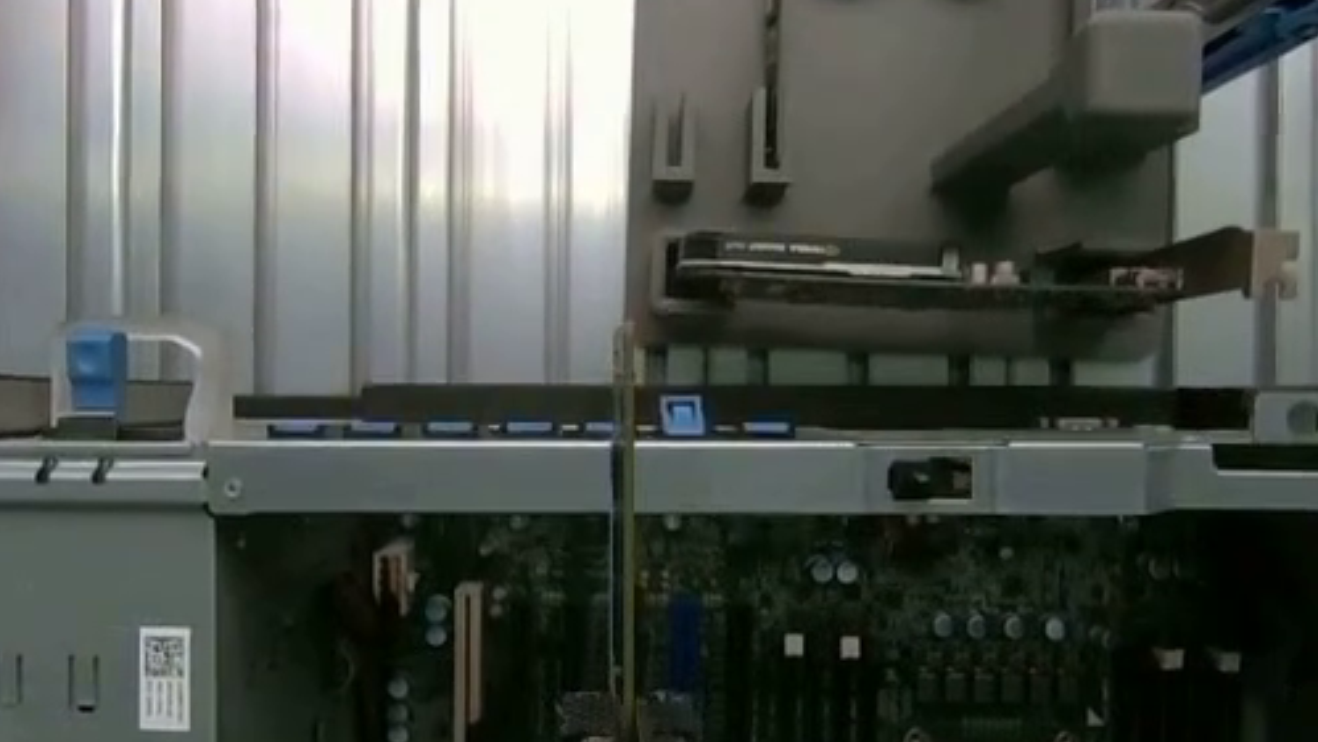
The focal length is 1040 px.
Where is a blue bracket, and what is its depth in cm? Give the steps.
Pixel: (99, 355)
Endpoints: (97, 328), (97, 413)
Size in pixels = 413 - 328 = 85 px
Physical size ≈ 2.1 cm
Distance = focal length * physical size / size in pixels = 1040 * 2.1 / 85 = 25.7 cm
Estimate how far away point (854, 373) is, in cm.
41.1
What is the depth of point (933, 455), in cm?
24.5
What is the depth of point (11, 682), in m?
0.258
